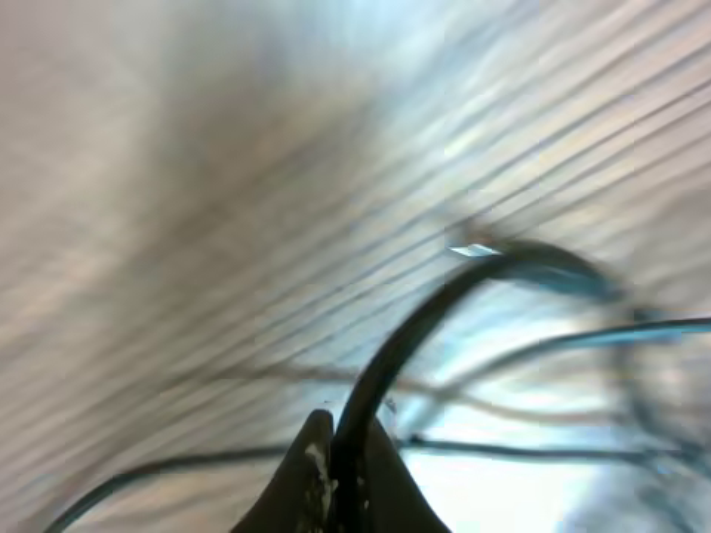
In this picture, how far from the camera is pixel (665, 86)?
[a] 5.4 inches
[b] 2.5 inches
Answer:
a
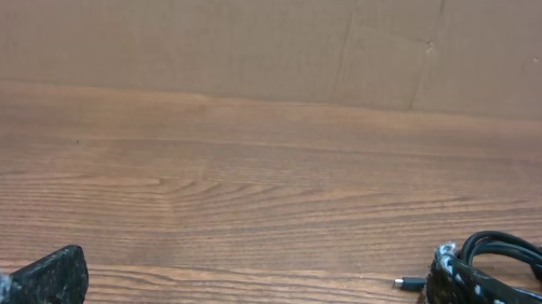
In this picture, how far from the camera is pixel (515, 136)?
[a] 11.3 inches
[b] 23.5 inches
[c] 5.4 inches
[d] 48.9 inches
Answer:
b
